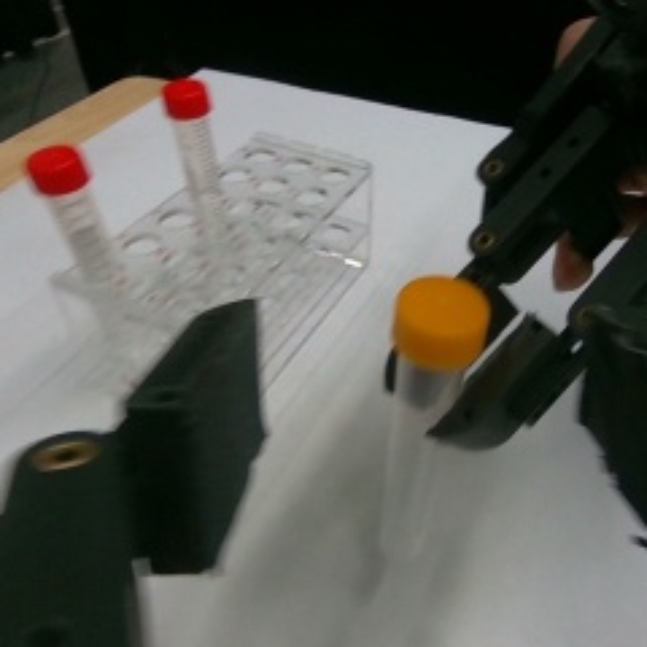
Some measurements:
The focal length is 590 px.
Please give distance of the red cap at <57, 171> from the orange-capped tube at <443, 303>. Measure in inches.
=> approximately 6.4 inches
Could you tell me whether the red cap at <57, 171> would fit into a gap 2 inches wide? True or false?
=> true
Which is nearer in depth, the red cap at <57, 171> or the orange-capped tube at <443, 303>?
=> the orange-capped tube
